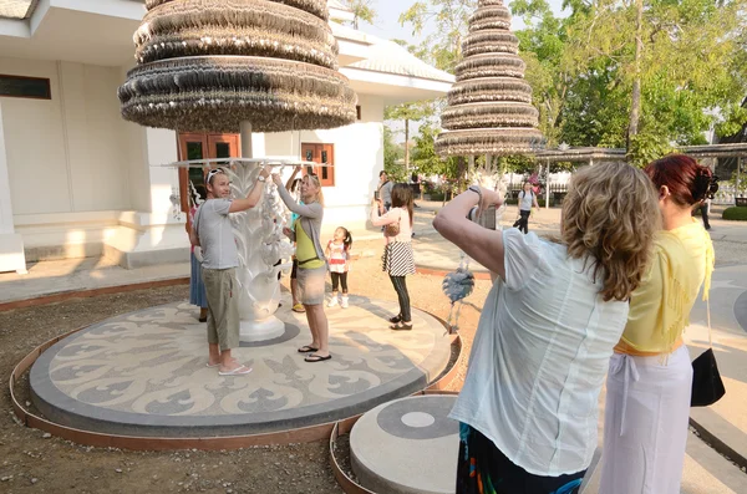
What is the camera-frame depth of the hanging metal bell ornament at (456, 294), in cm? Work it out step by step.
Opposite edges: (462, 253), (450, 334)
Actual span across the view ≈ 38.7 cm
Span in the image = √((462 - 450)² + (334 - 253)²) = 82 px
Focal length ≈ 490 px
Distance = focal length · actual span / span in the image = 490 · 38.7 / 82 = 231.3 cm
